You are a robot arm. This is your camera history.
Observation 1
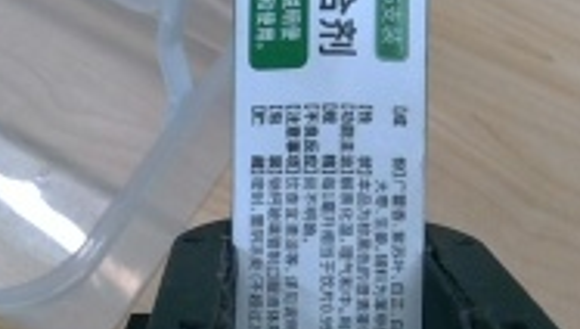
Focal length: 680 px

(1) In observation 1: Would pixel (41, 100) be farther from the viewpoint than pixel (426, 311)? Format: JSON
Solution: {"estimate": true}
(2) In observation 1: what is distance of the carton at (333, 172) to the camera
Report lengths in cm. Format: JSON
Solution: {"estimate_cm": 9.6}
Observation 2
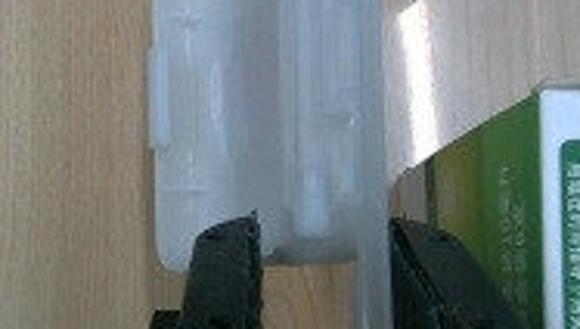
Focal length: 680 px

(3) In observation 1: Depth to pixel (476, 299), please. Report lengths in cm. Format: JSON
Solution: {"estimate_cm": 8.1}
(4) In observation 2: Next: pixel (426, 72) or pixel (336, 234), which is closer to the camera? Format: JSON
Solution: {"estimate": "pixel (336, 234)"}
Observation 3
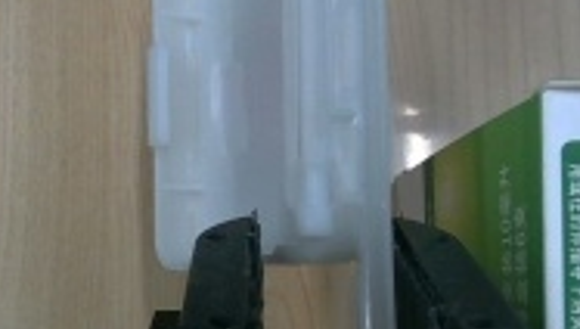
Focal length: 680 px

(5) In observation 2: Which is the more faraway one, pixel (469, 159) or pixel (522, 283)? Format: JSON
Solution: {"estimate": "pixel (469, 159)"}
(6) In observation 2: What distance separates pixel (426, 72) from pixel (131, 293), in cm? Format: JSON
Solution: {"estimate_cm": 10.1}
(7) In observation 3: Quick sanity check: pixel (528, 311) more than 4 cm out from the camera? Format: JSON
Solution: {"estimate": true}
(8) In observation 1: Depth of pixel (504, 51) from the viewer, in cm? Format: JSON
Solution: {"estimate_cm": 38.9}
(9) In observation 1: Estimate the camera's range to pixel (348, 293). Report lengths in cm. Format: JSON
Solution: {"estimate_cm": 9.4}
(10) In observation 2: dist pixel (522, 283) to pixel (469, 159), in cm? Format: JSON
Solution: {"estimate_cm": 3.4}
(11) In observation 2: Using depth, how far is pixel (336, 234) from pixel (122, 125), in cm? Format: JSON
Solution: {"estimate_cm": 12.4}
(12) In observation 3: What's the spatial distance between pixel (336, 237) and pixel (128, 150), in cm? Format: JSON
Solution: {"estimate_cm": 12.1}
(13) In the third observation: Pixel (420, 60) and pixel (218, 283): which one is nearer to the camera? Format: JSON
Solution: {"estimate": "pixel (218, 283)"}
